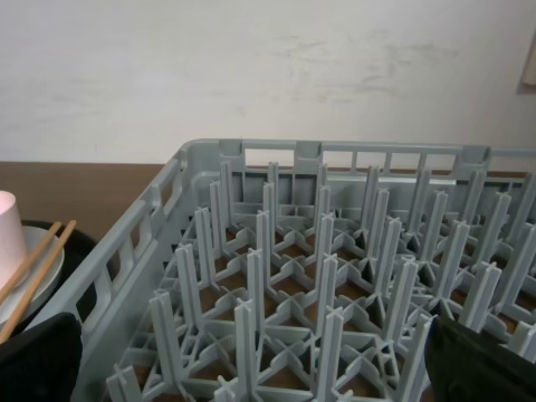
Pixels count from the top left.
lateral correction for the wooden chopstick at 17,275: left
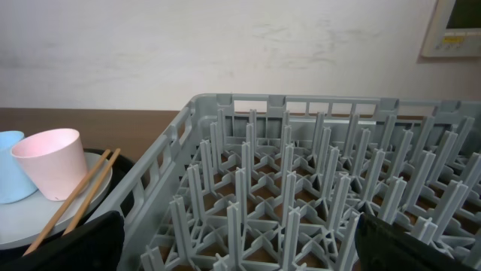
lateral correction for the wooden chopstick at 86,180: left
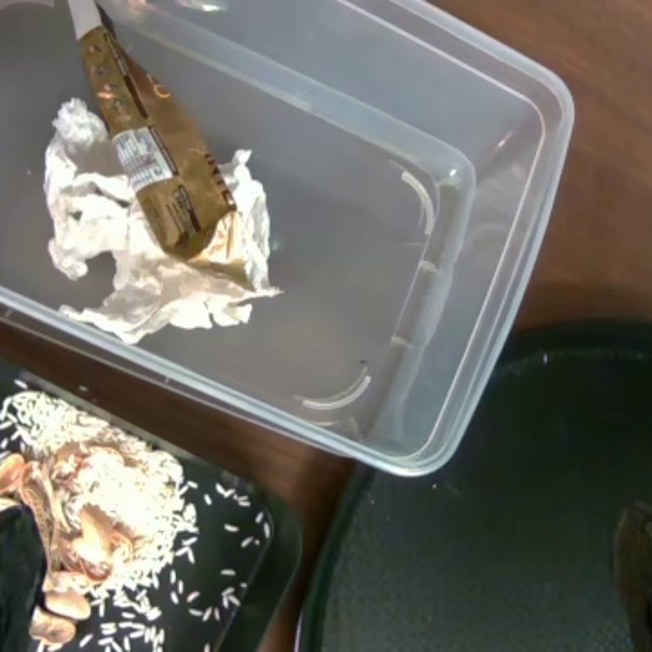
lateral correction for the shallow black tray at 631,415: right
